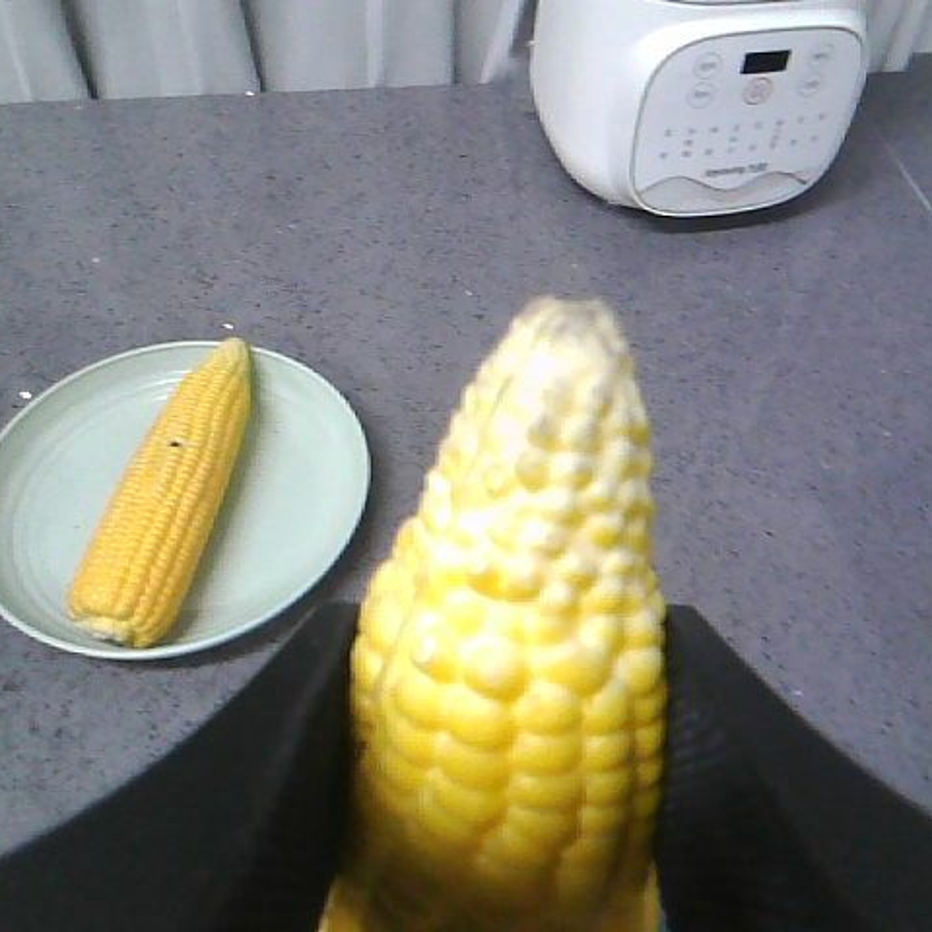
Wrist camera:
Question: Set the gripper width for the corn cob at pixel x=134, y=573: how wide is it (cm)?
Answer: 4.6 cm.

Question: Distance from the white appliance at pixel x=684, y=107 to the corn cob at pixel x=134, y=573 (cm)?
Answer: 41.7 cm.

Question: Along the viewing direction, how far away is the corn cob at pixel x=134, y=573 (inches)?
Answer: 17.2 in.

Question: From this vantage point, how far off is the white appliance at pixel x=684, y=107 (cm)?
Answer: 59.9 cm.

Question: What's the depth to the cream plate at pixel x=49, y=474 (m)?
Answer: 0.518 m.

